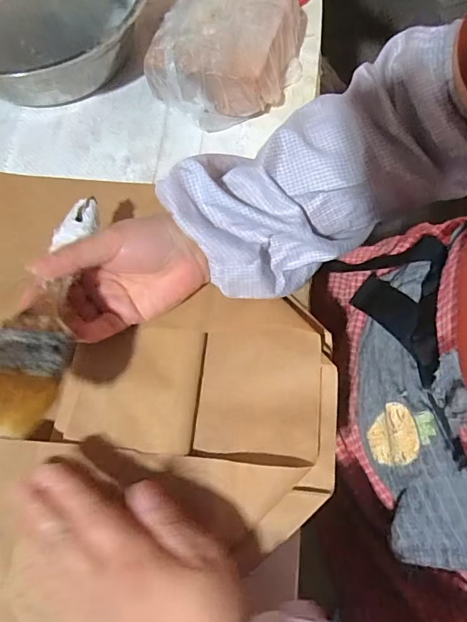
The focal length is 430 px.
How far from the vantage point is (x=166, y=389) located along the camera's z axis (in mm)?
321

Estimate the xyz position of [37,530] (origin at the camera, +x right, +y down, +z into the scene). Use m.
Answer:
(-0.110, 0.122, 0.263)

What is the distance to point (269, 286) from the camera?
1.047 ft

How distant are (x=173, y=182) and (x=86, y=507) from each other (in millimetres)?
207

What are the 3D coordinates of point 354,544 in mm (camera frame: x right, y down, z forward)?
(102, 193, 376)

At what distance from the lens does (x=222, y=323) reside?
0.34 metres

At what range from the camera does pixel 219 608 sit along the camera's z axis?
0.754 feet

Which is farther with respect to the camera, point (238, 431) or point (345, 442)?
point (345, 442)

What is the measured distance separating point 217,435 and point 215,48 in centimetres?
33.4

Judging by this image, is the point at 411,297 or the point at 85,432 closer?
the point at 85,432

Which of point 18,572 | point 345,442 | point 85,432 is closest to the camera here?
point 18,572

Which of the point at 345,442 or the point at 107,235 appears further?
the point at 345,442

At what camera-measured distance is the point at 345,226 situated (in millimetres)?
327

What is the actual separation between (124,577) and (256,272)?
7.58 inches

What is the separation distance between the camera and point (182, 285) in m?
0.33

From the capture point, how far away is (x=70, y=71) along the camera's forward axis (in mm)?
389

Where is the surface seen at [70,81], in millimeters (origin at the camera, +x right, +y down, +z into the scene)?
(-154, -219, 404)

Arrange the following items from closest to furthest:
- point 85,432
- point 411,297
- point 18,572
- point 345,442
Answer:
1. point 18,572
2. point 85,432
3. point 411,297
4. point 345,442

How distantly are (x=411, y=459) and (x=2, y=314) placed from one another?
1.036ft

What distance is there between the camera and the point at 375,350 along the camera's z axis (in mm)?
336

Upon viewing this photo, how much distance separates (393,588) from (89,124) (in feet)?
1.63

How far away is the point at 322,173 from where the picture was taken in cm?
29.6

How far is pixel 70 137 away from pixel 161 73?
11.3 centimetres
